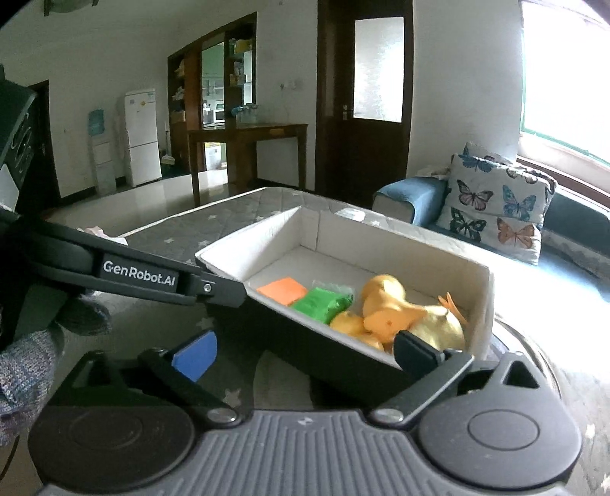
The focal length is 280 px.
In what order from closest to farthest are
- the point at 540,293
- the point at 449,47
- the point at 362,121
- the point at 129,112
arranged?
the point at 540,293 < the point at 449,47 < the point at 362,121 < the point at 129,112

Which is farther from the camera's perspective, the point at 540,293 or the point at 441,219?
the point at 441,219

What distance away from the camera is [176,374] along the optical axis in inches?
2.85

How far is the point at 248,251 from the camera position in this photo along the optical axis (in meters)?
0.350

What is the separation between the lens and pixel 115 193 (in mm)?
3380

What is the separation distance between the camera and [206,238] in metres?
0.490

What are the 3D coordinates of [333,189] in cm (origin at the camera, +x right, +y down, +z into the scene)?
(26.9, -70.3, 259.3)

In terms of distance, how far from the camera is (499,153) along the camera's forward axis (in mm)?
1396

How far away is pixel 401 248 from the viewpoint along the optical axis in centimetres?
34.2

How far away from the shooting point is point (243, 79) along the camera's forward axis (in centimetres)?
278.0

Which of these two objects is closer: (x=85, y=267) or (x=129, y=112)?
(x=85, y=267)

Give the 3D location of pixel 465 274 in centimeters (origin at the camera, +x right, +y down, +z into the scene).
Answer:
(19.1, 1.3, 29.8)

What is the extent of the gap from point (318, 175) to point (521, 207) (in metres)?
1.770

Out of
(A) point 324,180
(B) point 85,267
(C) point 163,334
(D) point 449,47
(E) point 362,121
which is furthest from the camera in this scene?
(A) point 324,180

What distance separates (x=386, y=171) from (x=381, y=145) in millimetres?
223

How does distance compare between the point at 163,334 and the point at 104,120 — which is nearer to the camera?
the point at 163,334

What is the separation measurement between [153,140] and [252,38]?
2.101 metres

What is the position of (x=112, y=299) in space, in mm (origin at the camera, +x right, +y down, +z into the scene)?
(-266, 49, 327)

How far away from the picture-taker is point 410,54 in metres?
1.474

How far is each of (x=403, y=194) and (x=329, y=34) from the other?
5.758 ft

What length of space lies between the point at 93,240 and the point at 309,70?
102.33 inches

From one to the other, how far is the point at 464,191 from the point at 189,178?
3.485 m

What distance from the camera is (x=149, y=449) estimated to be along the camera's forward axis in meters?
0.040
